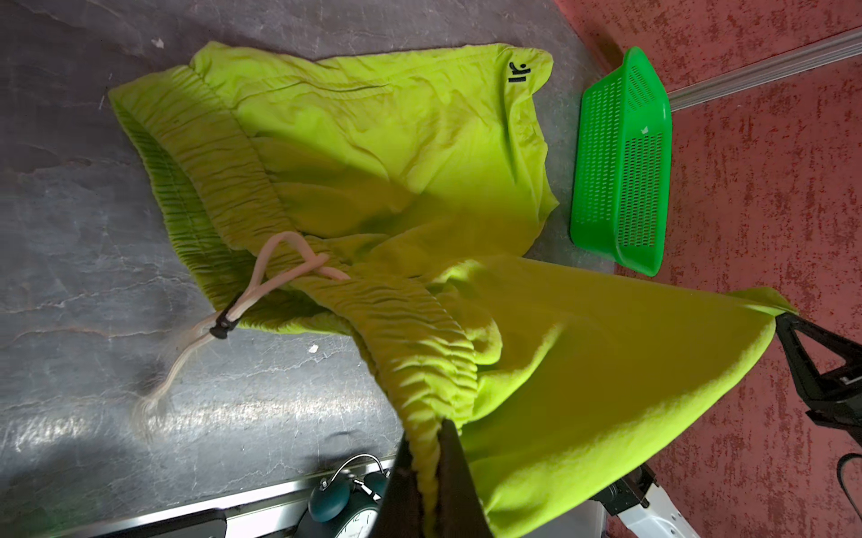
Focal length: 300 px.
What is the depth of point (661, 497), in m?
0.428
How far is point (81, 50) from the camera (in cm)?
19.7
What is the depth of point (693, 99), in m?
0.729
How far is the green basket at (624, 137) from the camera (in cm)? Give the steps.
Physical size: about 35.4 cm
Opposite edges: (615, 260), (633, 47)
Size in pixels = sqrt((633 - 615)^2 + (260 - 47)^2) = 214 px
Distance from the camera = focal length * physical size / size in pixels = 300 * 35.4 / 214 = 49.6 cm
